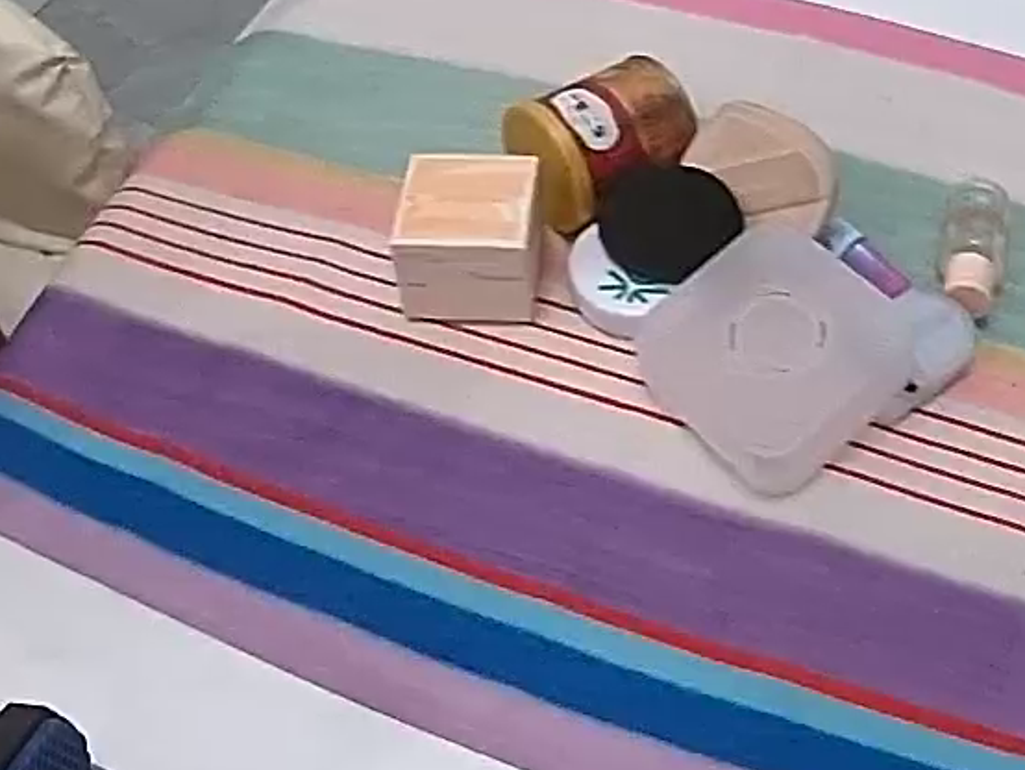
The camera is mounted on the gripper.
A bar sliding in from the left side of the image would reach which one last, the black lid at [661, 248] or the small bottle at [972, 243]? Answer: The small bottle.
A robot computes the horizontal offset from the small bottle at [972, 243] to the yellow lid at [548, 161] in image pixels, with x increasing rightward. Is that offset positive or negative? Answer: Negative.
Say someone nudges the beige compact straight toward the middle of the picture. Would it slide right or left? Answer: Left.
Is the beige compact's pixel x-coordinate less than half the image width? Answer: No.
